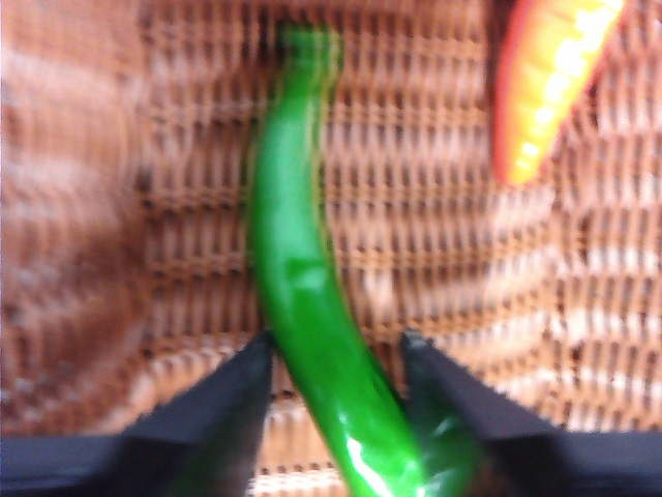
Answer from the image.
ok so the point at <269, 258> and the point at <596, 217>, which one is further away from the camera in this shot The point at <596, 217> is more distant.
ok so the point at <625, 67> and the point at <55, 159>, which one is further away from the camera in this shot The point at <625, 67> is more distant.
For this image, determine the depth of the point at <72, 231>. It's roughly 112 mm from the lens.
please estimate depth for the point at <336, 309> Roughly 126 mm.
